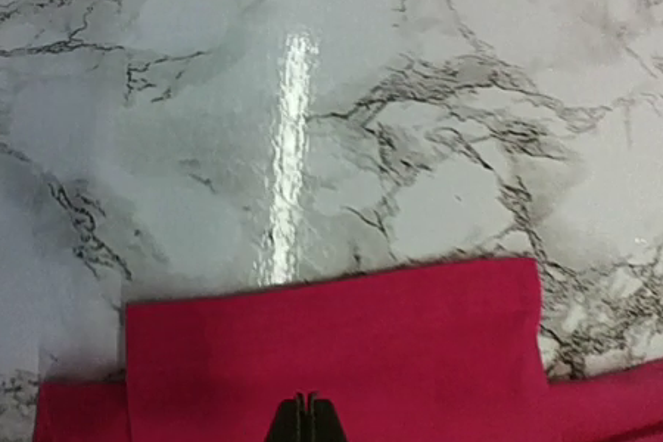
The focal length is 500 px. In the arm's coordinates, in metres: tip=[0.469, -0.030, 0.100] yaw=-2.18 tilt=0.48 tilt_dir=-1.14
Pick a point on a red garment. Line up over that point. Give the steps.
Red garment: at (422, 354)
Spot straight below the gripper: (250, 310)
Offset right in the image ~ 0.067 m
Offset up in the image ~ -0.025 m
Image right, in the arm's axes = (cos(yaw), sin(yaw)) = (cos(-2.18), sin(-2.18)) = (-0.572, -0.820)
Image up, in the arm's axes = (-sin(yaw), cos(yaw)) = (0.820, -0.572)
Move = offset right * image right + offset up * image up = 0.067 * (-0.572, -0.820) + (-0.025) * (0.820, -0.572) = (-0.059, -0.041) m
New position = tip + move = (0.469, -0.030) + (-0.059, -0.041) = (0.410, -0.071) m
Length of the move = sqrt((-0.059)**2 + (-0.041)**2) = 0.072 m
Lined up before the move (within 0.02 m)? 0.072 >= 0.02, so no
